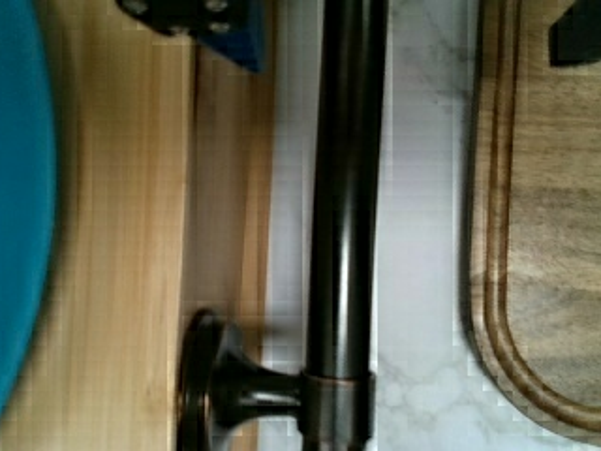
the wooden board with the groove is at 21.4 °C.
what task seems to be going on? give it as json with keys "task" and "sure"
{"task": "unclear, maybe reaching toward something on or near the counter", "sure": false}
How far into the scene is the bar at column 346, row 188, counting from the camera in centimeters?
18.6 centimeters.
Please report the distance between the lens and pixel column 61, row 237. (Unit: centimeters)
15.3 centimeters.
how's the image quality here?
it's a bit soft and blocky, with some compression artifacts.
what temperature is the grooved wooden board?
21.4 °C
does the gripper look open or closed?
looks open
